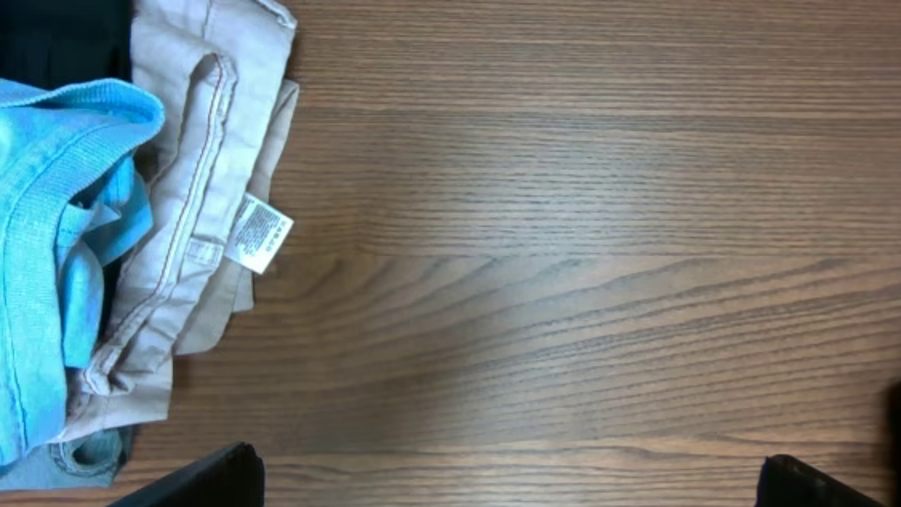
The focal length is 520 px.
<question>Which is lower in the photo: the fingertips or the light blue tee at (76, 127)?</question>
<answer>The fingertips are lower in the photo.</answer>
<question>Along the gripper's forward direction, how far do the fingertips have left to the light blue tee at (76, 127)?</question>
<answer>0.120 metres in the pointing direction.</answer>
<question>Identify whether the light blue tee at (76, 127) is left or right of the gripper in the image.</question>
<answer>The light blue tee at (76, 127)? left.</answer>
